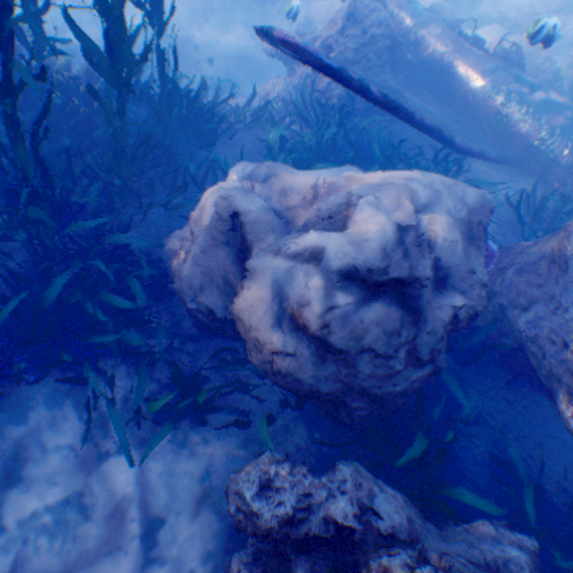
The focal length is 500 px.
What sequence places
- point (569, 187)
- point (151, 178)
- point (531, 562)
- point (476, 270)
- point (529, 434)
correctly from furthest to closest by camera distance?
point (569, 187)
point (151, 178)
point (529, 434)
point (476, 270)
point (531, 562)

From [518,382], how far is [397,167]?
4426 millimetres

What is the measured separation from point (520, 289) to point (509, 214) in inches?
122

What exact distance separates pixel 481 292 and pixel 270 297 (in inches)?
78.4

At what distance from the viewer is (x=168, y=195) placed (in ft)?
23.3

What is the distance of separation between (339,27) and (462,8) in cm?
1181

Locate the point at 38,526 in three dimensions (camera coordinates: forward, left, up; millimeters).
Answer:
(4575, 2161, -2056)

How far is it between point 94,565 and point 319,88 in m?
8.96

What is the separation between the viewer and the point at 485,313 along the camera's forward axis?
622cm

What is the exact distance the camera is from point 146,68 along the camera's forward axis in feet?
57.7

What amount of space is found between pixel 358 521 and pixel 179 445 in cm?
221

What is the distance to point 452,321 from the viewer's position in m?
4.64

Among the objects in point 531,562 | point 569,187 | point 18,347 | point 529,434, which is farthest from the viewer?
point 569,187

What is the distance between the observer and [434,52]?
34.9 feet

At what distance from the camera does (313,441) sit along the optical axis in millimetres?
4660

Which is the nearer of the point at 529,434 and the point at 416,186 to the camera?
the point at 416,186

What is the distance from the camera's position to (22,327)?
17.8 feet

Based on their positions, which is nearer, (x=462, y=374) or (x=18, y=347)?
(x=18, y=347)

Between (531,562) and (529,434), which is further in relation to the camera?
(529,434)

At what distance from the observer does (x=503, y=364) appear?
20.7 ft

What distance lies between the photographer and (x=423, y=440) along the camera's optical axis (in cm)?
452

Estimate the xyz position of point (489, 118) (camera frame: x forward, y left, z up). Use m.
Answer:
(9.82, -4.05, 3.39)

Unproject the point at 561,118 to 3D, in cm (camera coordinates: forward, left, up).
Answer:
(900, -502, 310)
